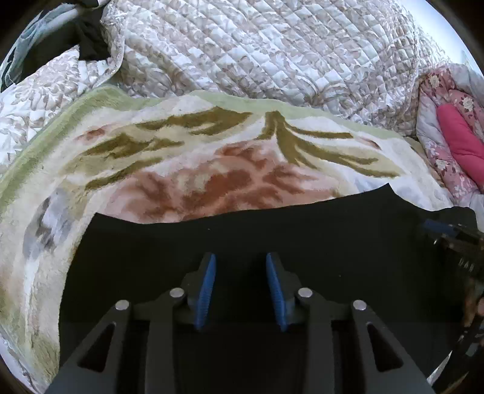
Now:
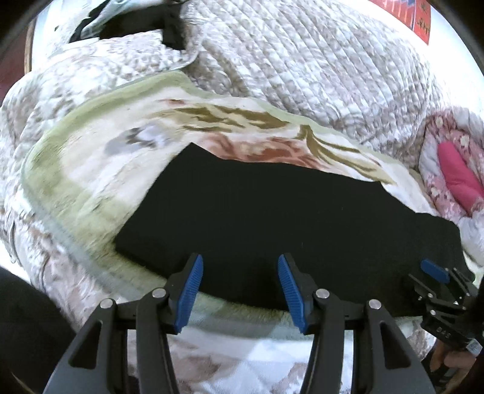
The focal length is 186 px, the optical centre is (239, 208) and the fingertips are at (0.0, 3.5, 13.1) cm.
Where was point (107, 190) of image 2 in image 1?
[31, 323]
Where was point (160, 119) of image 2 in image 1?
[68, 177]
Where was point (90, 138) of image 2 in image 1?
[10, 230]
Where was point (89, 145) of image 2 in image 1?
[12, 241]
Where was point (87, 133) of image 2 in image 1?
[6, 226]
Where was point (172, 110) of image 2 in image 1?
[81, 156]
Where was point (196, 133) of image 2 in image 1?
[105, 190]
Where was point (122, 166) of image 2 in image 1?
[31, 288]
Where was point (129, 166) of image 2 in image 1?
[34, 289]
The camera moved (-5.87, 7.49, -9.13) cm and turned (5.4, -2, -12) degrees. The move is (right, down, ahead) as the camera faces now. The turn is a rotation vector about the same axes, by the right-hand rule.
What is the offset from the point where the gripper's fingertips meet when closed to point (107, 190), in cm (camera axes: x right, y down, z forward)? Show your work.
Same point in image 1: (31, 323)
Lens distortion: too large to triangulate
Estimated depth ≈ 13.9 cm
Right of the camera ≈ -12.1 cm
Down from the camera ≈ -1.6 cm
From the fingertips = (right, down, depth) - fingertips = (-12.1, -1.6, 13.9) - (0.0, 3.5, 13.1) = (-12.1, -5.1, 0.8) cm
Between the fingers? no
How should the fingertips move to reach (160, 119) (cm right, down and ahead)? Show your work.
Same point in image 1: (68, 177)
Lens distortion: too large to triangulate
Estimated depth ≈ 24.2 cm
Right of the camera ≈ -12.0 cm
Down from the camera ≈ -13.4 cm
From the fingertips = (right, down, depth) - fingertips = (-12.0, -13.4, 24.2) - (0.0, 3.5, 13.1) = (-12.0, -16.9, 11.1) cm
Between the fingers? no
